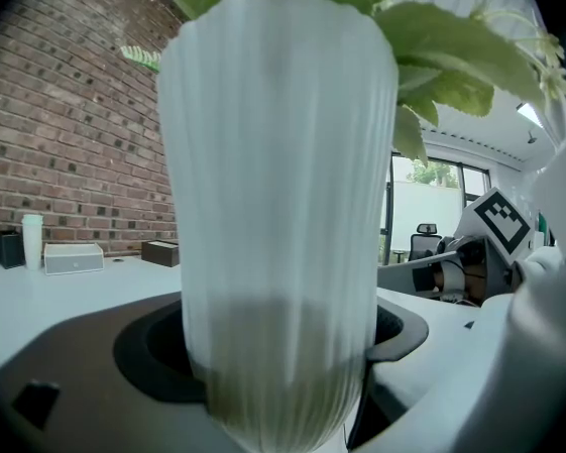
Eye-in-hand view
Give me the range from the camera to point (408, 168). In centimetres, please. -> 238.7 cm
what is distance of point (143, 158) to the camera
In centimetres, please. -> 63.2 cm
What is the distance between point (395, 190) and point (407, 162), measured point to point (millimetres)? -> 638 mm
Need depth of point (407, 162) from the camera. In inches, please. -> 94.0 in
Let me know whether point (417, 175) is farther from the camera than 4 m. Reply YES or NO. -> NO
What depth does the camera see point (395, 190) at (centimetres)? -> 247.5 cm
